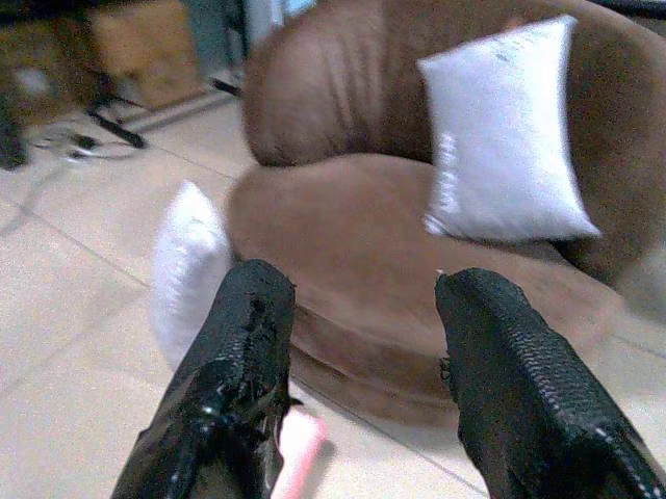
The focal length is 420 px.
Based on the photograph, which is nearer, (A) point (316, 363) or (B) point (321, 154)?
(A) point (316, 363)

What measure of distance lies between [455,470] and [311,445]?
29.9cm

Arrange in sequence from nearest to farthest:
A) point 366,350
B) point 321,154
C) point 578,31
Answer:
point 366,350
point 578,31
point 321,154

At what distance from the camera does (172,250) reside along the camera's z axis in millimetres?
788

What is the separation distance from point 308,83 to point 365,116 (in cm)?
15.9

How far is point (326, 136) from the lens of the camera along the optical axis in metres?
0.98

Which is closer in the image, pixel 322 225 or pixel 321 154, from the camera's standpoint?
pixel 322 225

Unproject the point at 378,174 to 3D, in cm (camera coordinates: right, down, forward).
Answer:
(10.4, -15.6, 92.8)

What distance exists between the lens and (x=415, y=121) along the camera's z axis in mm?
963

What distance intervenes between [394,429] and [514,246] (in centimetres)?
45.0

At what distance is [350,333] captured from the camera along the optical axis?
0.66 metres

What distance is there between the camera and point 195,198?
2.895ft

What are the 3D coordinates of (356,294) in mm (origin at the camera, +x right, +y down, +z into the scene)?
(40, 79, 665)

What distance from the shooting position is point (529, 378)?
0.06 m

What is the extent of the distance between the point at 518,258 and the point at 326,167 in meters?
0.45

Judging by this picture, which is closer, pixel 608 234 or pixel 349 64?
pixel 608 234

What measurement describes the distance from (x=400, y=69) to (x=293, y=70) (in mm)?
240

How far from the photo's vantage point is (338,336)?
679mm

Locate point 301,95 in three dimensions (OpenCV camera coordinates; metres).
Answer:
(-0.064, -0.325, 0.911)

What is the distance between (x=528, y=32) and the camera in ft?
2.56

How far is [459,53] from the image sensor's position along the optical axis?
81.5 centimetres

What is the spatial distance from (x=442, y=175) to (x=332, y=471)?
0.60 metres

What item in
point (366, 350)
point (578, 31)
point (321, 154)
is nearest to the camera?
point (366, 350)
